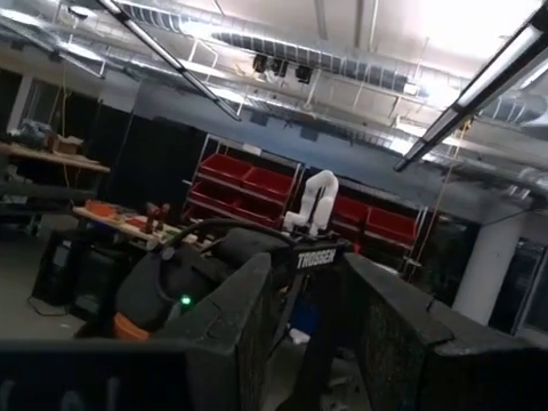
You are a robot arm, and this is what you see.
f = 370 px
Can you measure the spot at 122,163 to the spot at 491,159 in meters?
4.49

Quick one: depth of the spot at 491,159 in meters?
4.30

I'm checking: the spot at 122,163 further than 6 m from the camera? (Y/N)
N.

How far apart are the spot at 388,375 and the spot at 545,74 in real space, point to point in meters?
4.15

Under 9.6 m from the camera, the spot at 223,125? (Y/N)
Y.

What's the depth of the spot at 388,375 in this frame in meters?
0.08

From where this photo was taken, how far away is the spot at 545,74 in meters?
3.24

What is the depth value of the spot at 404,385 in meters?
0.07

